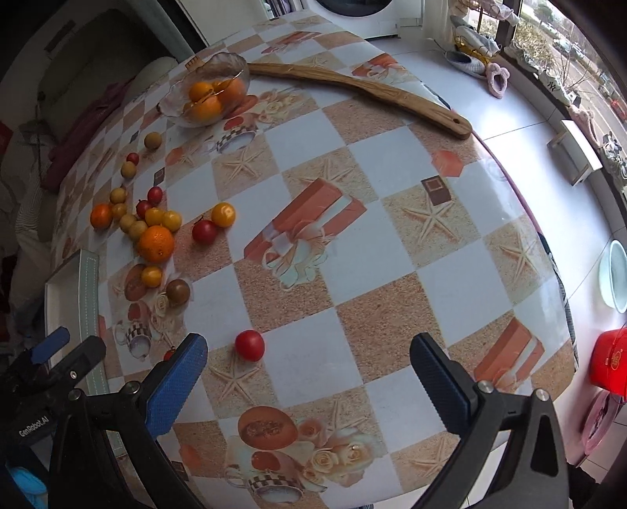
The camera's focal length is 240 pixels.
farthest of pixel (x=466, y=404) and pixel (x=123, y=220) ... Pixel (x=123, y=220)
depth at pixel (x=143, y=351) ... 202 millimetres
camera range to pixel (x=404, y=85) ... 198 millimetres
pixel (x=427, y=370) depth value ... 86 millimetres
